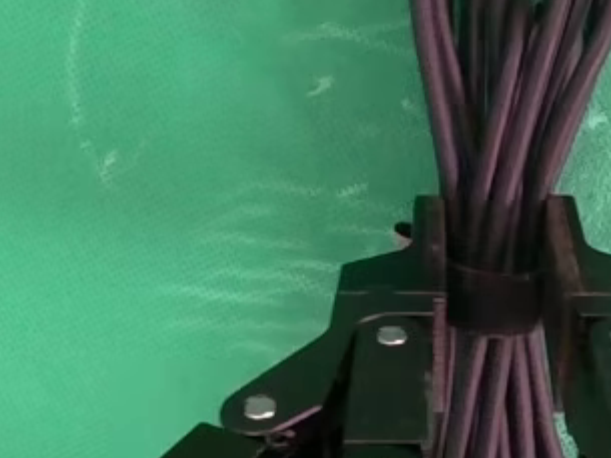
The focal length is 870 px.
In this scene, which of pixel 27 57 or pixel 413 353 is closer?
pixel 413 353

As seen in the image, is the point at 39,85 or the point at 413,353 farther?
the point at 39,85

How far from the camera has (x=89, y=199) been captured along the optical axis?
19.0cm

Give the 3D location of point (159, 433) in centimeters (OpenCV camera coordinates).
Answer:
(-3.1, 4.4, 19.8)

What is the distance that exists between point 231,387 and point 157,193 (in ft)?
0.144

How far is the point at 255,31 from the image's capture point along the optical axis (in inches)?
6.93

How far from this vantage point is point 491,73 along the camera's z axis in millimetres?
150

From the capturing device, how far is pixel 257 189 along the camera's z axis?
182 millimetres

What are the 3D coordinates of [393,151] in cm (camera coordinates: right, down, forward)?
(1.8, -1.6, 17.5)

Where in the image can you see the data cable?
(503, 23)

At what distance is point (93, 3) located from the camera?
0.597 feet

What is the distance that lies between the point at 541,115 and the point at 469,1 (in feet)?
0.078

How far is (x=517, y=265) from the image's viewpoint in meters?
0.153

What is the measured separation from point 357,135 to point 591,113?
0.047m

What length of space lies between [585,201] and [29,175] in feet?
0.376

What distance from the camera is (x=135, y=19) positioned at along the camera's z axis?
0.593ft

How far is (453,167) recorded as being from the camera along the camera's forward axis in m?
0.153
